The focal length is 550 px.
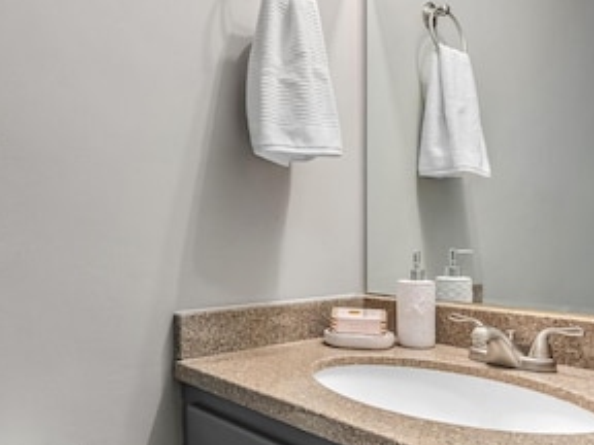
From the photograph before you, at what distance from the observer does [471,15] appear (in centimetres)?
135

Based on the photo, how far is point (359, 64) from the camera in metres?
1.50

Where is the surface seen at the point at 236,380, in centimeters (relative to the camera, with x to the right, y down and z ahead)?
(-11, 27, 93)

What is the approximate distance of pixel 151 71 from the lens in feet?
3.46

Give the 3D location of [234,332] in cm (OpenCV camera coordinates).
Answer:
(-14, 23, 115)

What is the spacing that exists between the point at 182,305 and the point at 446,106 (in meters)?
0.78

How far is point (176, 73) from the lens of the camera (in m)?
1.09

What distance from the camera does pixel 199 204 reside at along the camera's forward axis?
3.69ft

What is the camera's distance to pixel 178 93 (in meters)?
1.10

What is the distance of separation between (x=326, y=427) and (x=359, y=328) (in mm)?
505

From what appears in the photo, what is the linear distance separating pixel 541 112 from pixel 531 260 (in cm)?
31

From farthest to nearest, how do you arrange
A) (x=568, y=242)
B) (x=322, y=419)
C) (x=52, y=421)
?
1. (x=568, y=242)
2. (x=52, y=421)
3. (x=322, y=419)

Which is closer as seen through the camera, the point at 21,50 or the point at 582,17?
the point at 21,50

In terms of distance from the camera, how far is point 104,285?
3.19ft

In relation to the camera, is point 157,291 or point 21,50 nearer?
point 21,50

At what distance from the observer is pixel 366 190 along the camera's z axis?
1.49 meters

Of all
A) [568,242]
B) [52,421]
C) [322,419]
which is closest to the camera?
[322,419]

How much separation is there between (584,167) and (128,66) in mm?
901

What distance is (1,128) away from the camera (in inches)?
33.8

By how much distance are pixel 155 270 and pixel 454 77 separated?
2.72ft

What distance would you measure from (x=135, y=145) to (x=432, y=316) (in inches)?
29.4

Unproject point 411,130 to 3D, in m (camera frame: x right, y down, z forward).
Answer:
(0.26, -0.22, 1.43)
